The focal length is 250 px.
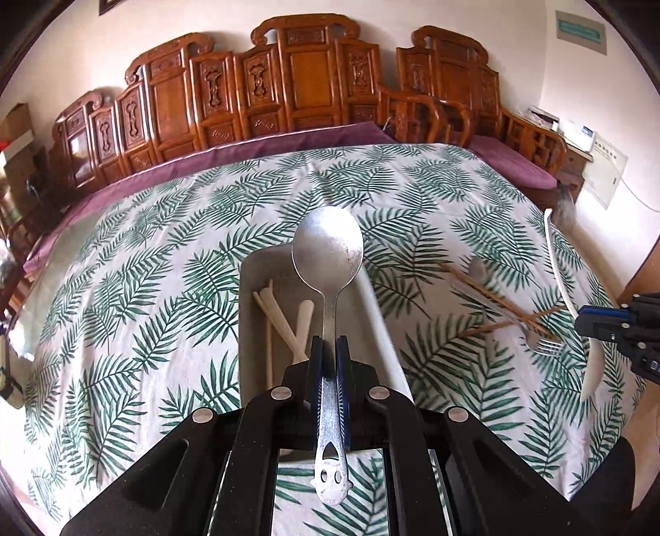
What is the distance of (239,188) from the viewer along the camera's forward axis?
47.6cm

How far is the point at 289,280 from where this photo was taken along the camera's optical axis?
30.3 centimetres

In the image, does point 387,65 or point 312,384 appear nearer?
point 312,384

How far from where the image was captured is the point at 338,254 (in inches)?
5.75

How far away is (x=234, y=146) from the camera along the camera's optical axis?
0.97 m

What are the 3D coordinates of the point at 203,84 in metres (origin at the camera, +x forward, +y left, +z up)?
(0.837, 0.607, 0.949)

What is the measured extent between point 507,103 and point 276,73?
1467mm

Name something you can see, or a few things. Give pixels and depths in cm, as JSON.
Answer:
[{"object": "grey tray", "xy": [247, 288], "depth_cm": 25.7}, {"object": "steel spoon", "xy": [328, 251], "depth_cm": 14.8}]

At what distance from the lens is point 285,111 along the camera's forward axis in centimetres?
100.6

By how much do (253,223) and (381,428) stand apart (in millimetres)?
376

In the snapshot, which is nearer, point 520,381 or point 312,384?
point 312,384

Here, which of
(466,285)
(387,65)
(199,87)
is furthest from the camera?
(387,65)

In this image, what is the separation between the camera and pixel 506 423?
17.9cm

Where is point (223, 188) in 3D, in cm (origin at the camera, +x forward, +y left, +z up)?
(48.1, 22.4, 19.5)

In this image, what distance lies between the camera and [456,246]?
1.126 feet

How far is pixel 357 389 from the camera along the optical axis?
8.3 cm

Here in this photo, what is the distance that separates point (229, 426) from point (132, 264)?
42.4 cm
